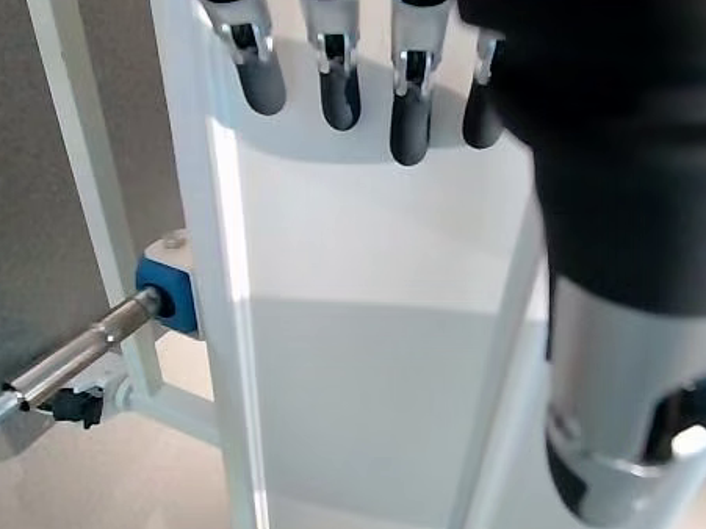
whether the point at (686, 143) is farther from the viewer than the point at (518, 354)
Write 1 for yes and 0 for no.
0
whether the point at (556, 39) is farther from the viewer than the point at (594, 428)
Write 1 for yes and 0 for no.
0
whether the point at (653, 395) is farther from the viewer than the point at (241, 274)
Write 1 for yes and 0 for no.
0
How far is the point at (594, 428) located from the point at (241, 274)? Round it.
~7 in.
Work out how far the point at (653, 395) is from the point at (556, 39). Round it.
~2 in.
